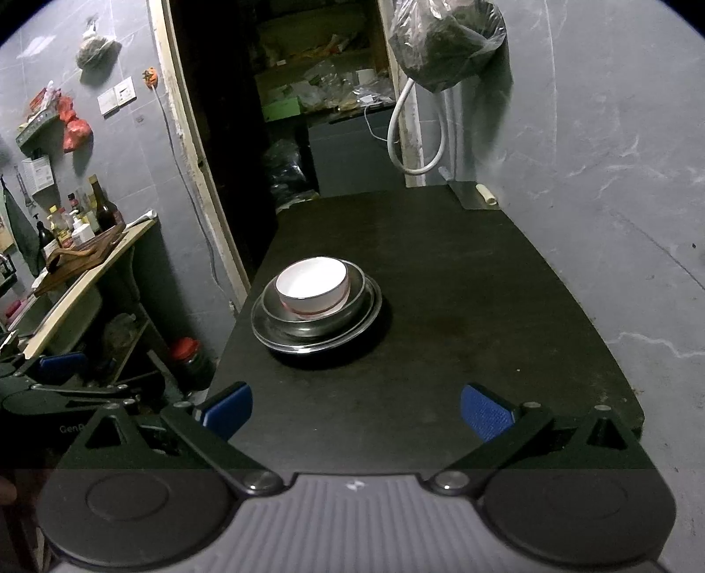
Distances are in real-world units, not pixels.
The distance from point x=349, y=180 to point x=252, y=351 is 45.7 inches.
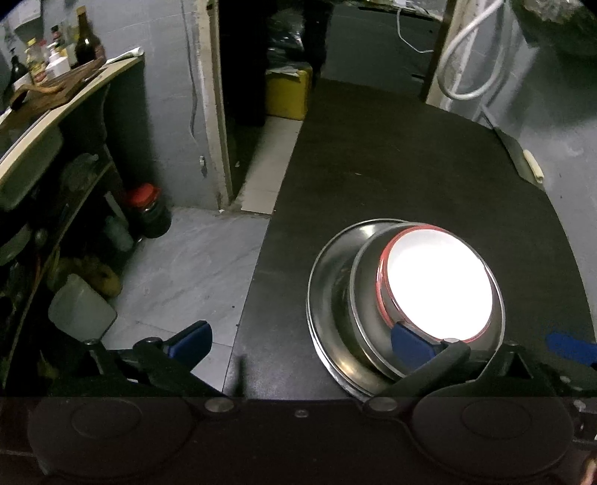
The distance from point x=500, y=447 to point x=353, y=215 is 10.5 inches.
